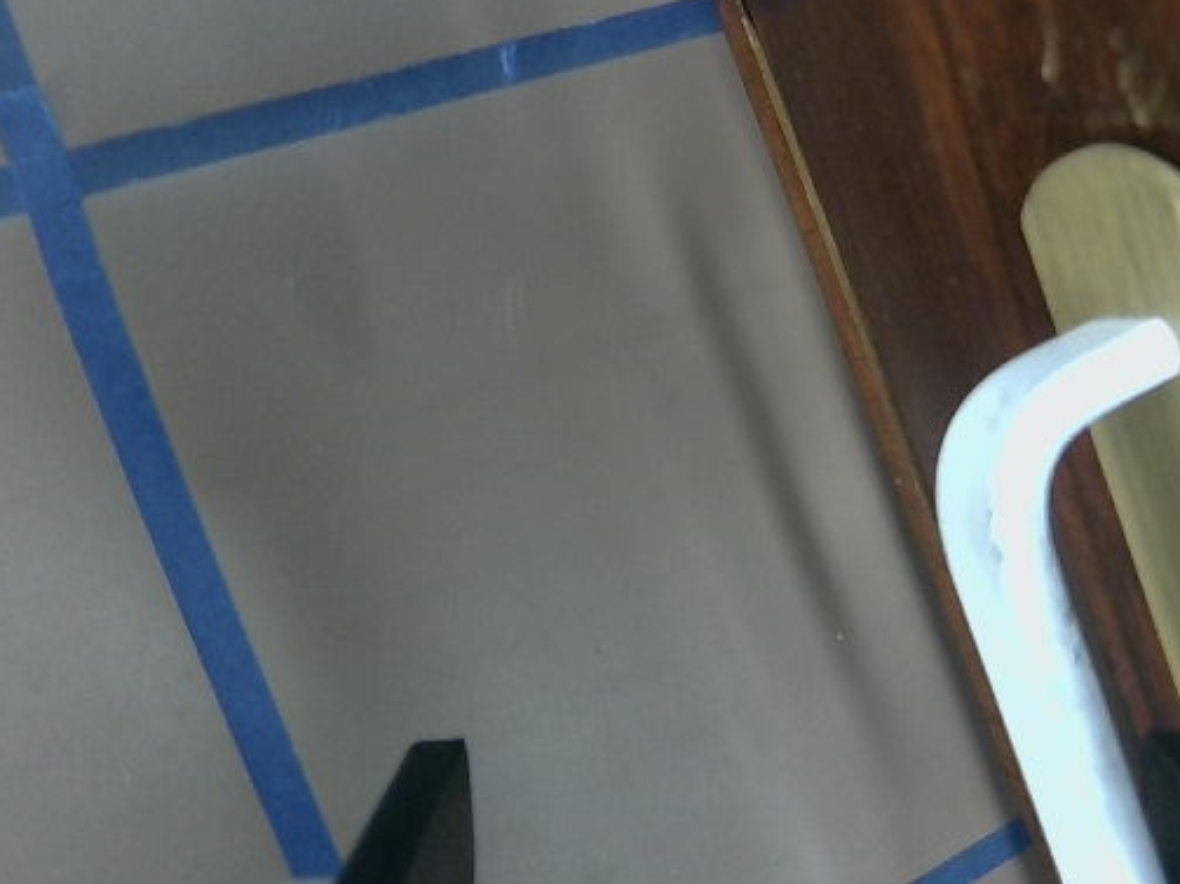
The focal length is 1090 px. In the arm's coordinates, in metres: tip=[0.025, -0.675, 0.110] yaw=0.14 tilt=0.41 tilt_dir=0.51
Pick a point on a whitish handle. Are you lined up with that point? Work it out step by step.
Whitish handle: at (1021, 575)
Going straight down, the gripper lands at: (596, 623)
Gap right in the picture: about 0.014 m
Gap up in the picture: about 0.030 m
Picture right, in the arm's axes = (cos(yaw), sin(yaw)) = (cos(0.14), sin(0.14)) = (0.990, 0.140)
Picture up, in the arm's axes = (-sin(yaw), cos(yaw)) = (-0.140, 0.990)
Move = gap right * picture right + gap up * picture up = 0.014 * (0.990, 0.140) + 0.030 * (-0.140, 0.990) = (0.010, 0.032) m
Target = tip + move = (0.025, -0.675) + (0.010, 0.032) = (0.035, -0.643) m
Distance to move = sqrt(0.010^2 + 0.032^2) = 0.034 m
Lined up (within 0.02 m)? 0.034 >= 0.02, so no
